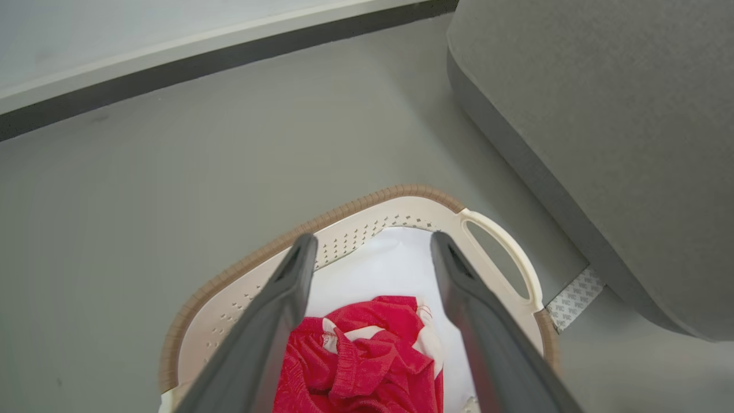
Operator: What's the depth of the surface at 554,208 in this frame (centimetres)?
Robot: ~41.2 centimetres.
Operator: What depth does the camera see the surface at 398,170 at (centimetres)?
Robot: ~47.5 centimetres.
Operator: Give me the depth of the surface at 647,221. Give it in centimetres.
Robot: ~29.6 centimetres.
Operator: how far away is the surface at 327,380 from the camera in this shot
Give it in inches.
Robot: ~9.9 inches.
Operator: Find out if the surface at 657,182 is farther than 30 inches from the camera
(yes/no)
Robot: No.
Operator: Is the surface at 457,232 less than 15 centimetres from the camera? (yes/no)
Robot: No.
